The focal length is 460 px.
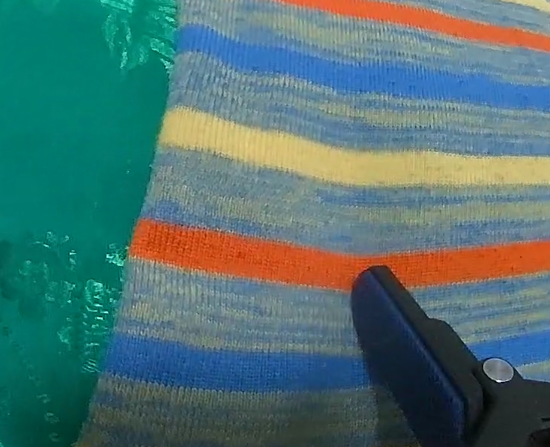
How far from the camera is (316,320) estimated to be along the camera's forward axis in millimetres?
105

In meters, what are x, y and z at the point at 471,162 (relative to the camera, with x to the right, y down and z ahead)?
(0.060, -0.016, 0.131)

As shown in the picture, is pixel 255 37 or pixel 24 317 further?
pixel 255 37

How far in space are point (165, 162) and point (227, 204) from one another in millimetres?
18

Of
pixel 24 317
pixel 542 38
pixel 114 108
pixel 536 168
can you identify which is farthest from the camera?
pixel 542 38

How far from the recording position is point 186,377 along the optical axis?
0.307 feet

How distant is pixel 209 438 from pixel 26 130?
86 mm

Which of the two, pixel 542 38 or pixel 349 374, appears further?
pixel 542 38

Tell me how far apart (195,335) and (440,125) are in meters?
0.091

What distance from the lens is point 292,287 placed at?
106mm

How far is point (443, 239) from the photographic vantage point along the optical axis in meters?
0.120

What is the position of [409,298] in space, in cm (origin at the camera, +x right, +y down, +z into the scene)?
(3.0, 1.7, 9.9)

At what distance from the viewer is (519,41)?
15.9 centimetres

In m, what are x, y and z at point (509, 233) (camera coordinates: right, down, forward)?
(0.071, 0.006, 0.127)

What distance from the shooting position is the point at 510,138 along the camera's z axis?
139mm

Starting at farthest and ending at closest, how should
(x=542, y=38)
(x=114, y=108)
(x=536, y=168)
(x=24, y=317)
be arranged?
(x=542, y=38) → (x=536, y=168) → (x=114, y=108) → (x=24, y=317)

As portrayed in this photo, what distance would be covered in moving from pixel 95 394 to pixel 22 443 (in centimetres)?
2.1

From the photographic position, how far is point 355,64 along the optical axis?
0.430 feet

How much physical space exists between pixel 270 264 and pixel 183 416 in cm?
3.9

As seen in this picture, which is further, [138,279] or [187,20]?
[187,20]

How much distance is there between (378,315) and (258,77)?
2.71 inches

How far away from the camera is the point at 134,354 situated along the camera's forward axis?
0.303 feet

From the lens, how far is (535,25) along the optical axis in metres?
0.166
